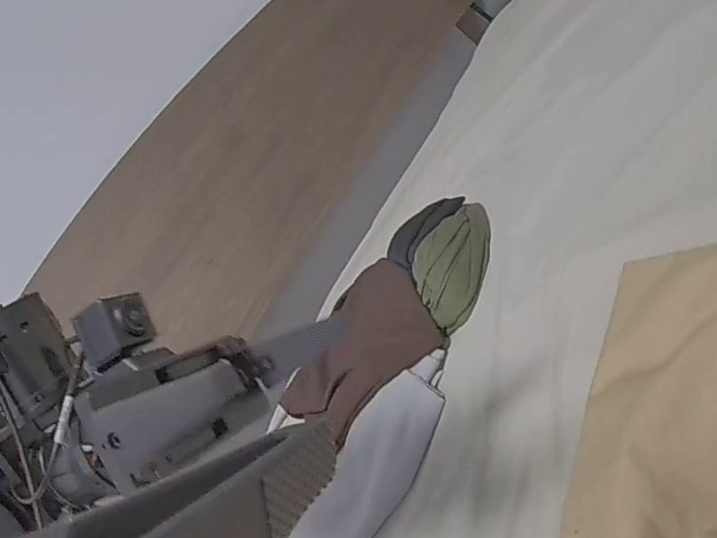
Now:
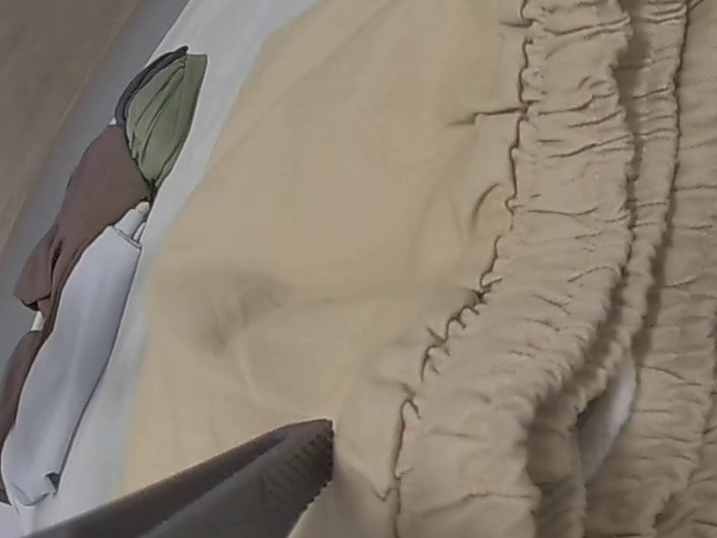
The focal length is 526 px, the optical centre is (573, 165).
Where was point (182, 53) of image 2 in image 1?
[460, 202]
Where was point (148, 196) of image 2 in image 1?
[442, 343]
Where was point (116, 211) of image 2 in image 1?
[410, 354]
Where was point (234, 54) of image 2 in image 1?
[528, 221]
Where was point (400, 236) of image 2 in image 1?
out of view
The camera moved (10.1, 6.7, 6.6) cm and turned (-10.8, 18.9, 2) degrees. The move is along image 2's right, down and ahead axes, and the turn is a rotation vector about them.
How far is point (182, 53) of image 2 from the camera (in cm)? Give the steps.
In image 1: (460, 202)
Lens distortion: too large to triangulate
Depth ≈ 51.7 cm
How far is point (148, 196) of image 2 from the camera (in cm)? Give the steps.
In image 1: (442, 343)
Lens distortion: too large to triangulate
Depth ≈ 40.5 cm
